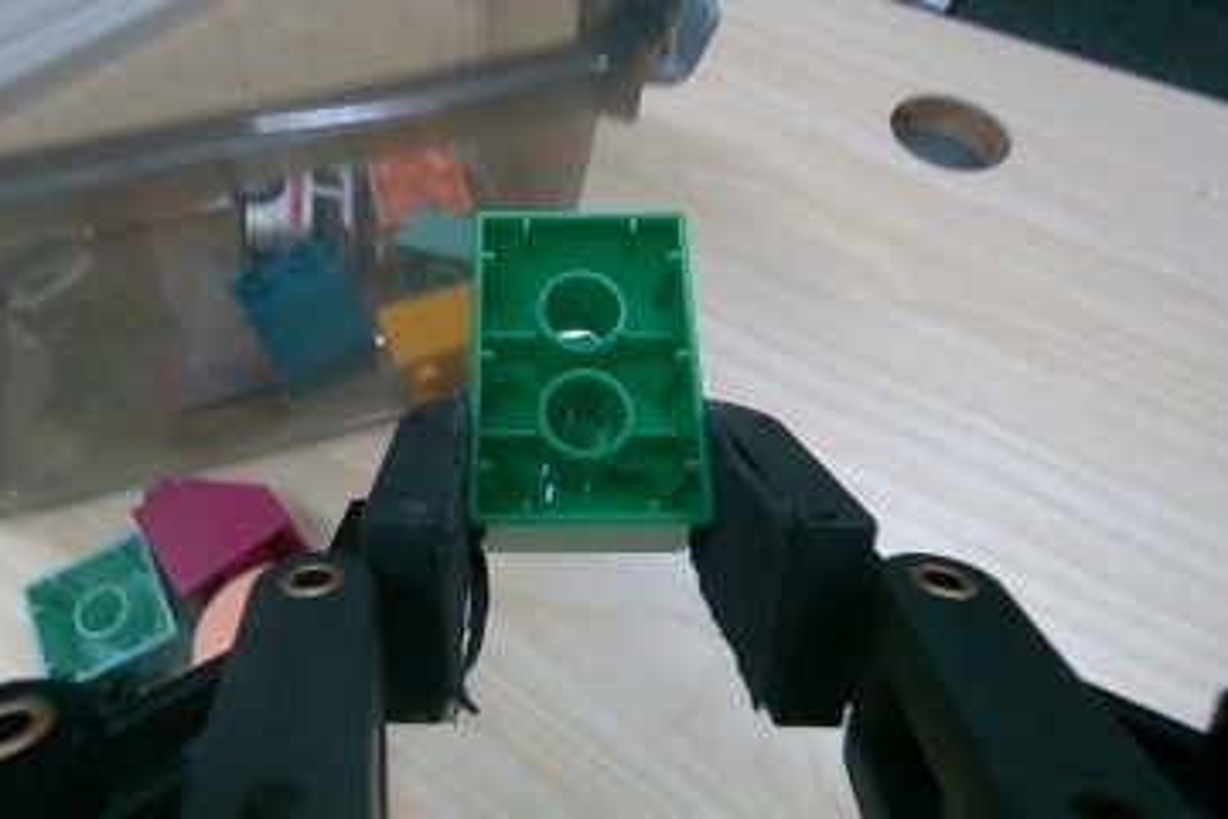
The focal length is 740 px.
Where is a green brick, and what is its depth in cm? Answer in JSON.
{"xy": [588, 479], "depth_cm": 9.3}
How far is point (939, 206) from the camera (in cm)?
29.3
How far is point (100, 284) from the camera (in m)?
0.146
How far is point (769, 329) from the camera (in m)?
0.261
